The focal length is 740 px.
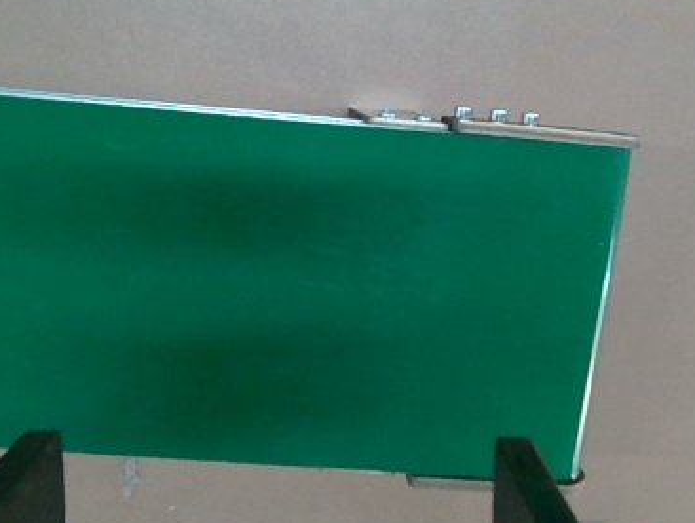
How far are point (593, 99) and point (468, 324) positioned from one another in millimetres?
136

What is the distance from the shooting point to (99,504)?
40.3 cm

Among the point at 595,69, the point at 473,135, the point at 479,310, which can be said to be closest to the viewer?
the point at 473,135

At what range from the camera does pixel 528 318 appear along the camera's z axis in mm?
317

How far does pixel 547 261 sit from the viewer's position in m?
0.310

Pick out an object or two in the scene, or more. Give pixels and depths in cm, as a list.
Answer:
- belt (156, 280): 30.0 cm

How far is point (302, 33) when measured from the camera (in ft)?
1.126

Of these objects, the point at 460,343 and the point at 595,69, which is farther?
the point at 595,69

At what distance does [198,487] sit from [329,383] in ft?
0.437

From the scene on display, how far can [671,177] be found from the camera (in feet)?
1.229

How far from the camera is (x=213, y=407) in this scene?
0.316 meters

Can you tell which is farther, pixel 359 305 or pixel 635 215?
pixel 635 215

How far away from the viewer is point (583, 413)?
13.10 inches

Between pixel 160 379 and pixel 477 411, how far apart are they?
0.136 meters

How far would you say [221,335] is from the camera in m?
0.308

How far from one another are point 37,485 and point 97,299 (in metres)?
0.168

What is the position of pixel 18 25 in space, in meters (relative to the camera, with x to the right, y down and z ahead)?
(-0.156, -0.111, 0.334)

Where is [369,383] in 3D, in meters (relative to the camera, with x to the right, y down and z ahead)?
(0.009, 0.051, 0.318)
